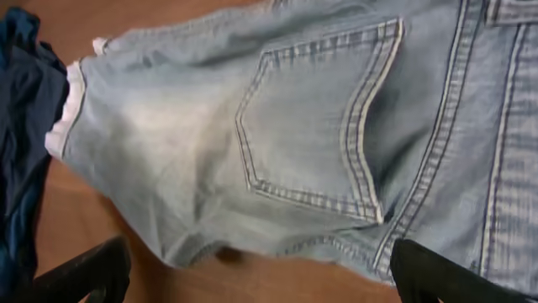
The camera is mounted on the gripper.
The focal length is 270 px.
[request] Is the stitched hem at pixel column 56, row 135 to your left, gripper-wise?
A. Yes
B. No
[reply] A
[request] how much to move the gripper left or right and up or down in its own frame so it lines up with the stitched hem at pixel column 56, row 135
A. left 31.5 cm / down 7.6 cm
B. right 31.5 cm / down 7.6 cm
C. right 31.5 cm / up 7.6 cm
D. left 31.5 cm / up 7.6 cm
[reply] A
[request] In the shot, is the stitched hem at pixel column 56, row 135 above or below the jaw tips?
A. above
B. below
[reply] A
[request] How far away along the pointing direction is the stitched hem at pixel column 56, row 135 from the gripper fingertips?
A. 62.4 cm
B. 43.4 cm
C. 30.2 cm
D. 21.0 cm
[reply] C
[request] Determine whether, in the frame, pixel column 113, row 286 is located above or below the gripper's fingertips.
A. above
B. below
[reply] B
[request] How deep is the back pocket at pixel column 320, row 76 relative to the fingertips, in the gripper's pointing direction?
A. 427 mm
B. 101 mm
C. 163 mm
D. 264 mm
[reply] C
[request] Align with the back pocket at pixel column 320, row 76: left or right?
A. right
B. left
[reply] A
